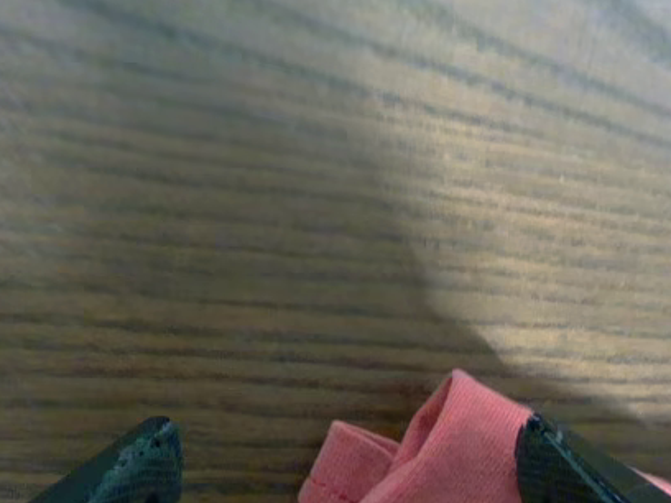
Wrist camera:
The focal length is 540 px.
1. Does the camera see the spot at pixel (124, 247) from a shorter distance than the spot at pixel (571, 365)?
Yep.
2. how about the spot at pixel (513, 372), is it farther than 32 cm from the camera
Nope.
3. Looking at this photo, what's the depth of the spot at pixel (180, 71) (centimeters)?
12.4 cm.
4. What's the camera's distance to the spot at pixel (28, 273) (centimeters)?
10.6 cm.
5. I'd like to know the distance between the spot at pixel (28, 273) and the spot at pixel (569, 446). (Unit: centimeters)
10.2 cm.
